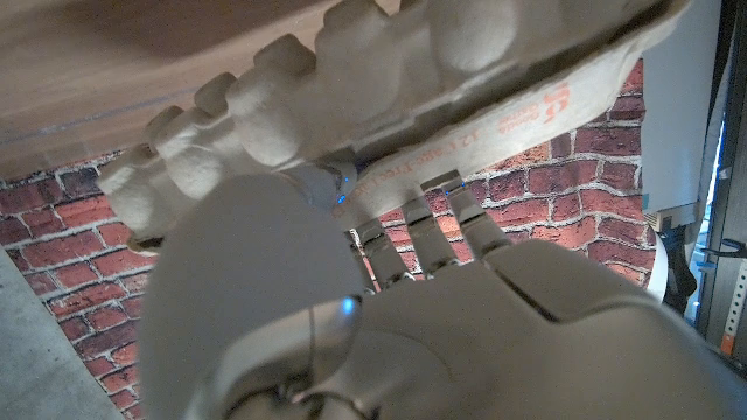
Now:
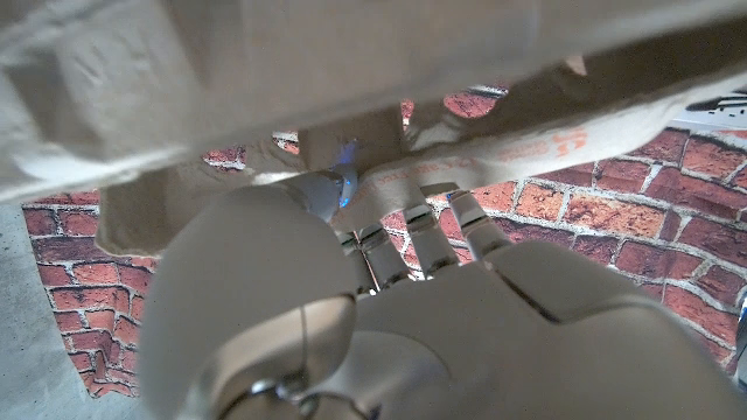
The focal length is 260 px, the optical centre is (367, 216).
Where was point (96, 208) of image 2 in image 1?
[110, 301]
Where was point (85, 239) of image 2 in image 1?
[113, 329]
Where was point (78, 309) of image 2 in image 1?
[130, 385]
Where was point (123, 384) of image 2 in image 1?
out of view
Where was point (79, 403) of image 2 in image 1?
out of view
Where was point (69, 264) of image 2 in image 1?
[109, 353]
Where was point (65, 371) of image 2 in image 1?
out of view
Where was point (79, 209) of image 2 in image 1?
[99, 307]
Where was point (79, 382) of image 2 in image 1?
out of view
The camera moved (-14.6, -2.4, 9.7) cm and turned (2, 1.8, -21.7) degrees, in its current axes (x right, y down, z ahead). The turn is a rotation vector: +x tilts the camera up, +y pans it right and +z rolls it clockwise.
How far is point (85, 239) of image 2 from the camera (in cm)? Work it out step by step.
Match in image 1: (113, 329)
Lens distortion: small, but non-square pixels can throw off triangulation
Depth ≈ 63.6 cm
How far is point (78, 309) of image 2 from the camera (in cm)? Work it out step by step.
Match in image 1: (130, 385)
Lens distortion: small, but non-square pixels can throw off triangulation
Depth ≈ 70.3 cm
